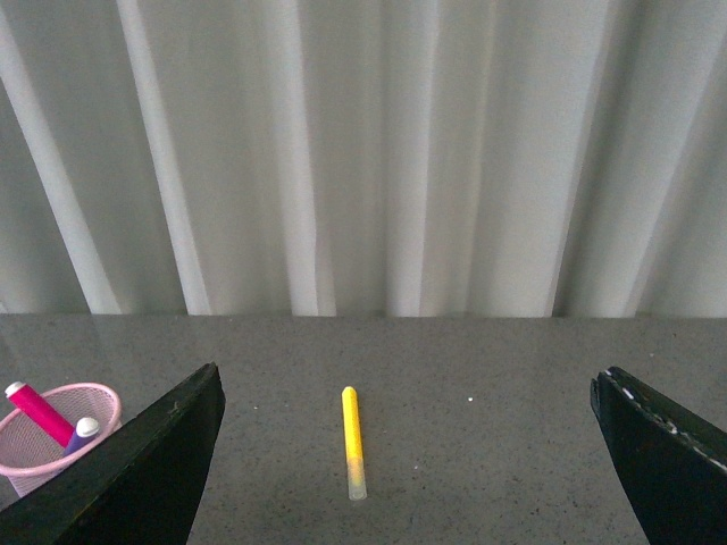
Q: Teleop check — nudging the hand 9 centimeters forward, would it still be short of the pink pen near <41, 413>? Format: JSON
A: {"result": true}
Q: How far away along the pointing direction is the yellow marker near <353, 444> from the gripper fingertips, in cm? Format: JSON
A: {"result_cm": 21.8}
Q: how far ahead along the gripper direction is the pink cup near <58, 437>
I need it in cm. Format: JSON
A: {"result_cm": 18.0}
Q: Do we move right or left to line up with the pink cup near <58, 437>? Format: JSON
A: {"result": "left"}
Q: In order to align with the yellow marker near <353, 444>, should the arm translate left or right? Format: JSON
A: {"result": "left"}
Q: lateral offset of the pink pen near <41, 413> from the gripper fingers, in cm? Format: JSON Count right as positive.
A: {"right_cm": -27.3}
